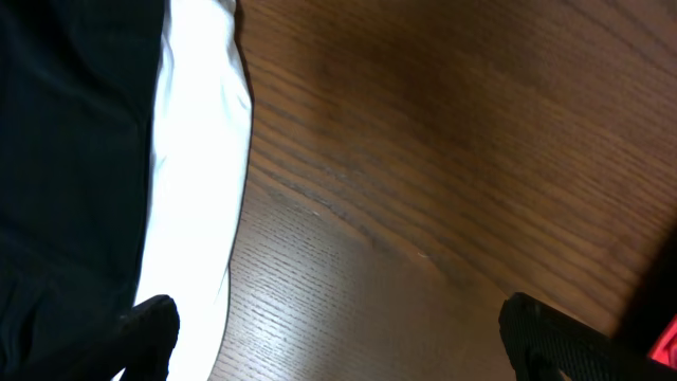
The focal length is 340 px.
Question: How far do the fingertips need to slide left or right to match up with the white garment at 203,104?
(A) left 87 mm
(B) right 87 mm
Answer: A

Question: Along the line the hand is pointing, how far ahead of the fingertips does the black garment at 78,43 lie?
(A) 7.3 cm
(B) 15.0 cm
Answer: B

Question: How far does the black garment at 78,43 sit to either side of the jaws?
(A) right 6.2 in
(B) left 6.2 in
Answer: B

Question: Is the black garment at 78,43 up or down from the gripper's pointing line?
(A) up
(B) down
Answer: A

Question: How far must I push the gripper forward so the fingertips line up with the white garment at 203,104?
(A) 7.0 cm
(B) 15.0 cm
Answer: B

